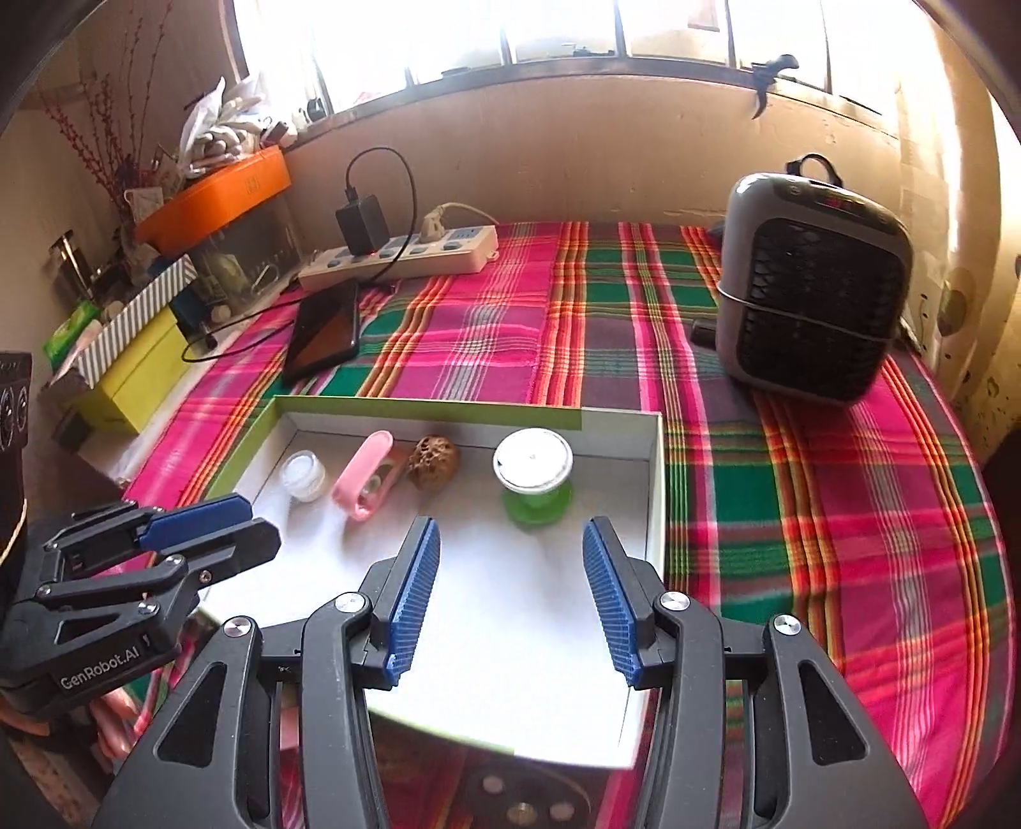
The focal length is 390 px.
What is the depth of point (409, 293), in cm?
36.4
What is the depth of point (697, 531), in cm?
16.5
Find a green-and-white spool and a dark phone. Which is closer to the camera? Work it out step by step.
Green-and-white spool: pixel (533, 462), depth ≈ 16.7 cm
Dark phone: pixel (324, 338), depth ≈ 32.2 cm
Depths: 16.7 < 32.2
Closer: green-and-white spool
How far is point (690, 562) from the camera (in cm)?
15.6
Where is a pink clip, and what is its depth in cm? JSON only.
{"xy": [374, 470], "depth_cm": 19.1}
